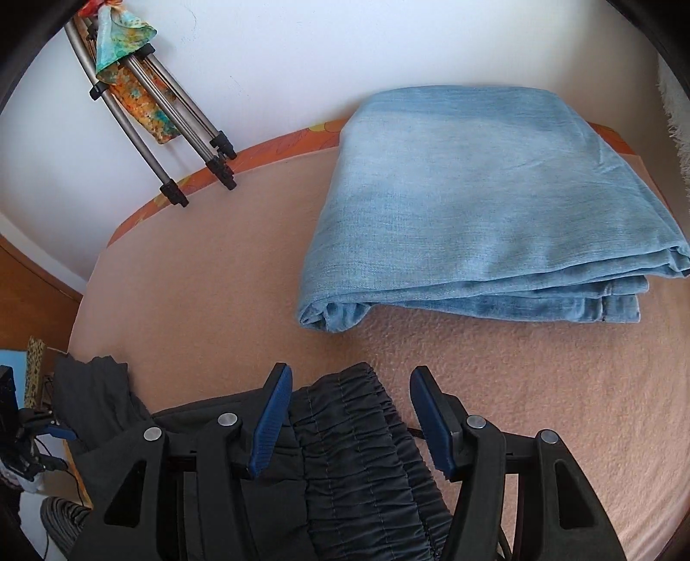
Does the surface at column 535, row 410 lie beyond 0.08 m of the camera? Answer yes or no. -> Yes
Measure how far the surface at column 328, row 278 and the surface at column 509, row 345 are from each other. I need it in meters. -> About 0.108 m
Is it the case that the surface at column 402, row 123 is closer to the camera than the surface at column 328, row 278? Answer yes or no. -> No
I'm wondering how far the surface at column 358, row 118 is from the surface at column 535, row 410. I need it in meters. -> About 0.258 m
What's the difference between how far the surface at column 292, row 141 is and how far the surface at column 358, row 118 is from the camera? I need it in meters. -> About 0.104 m
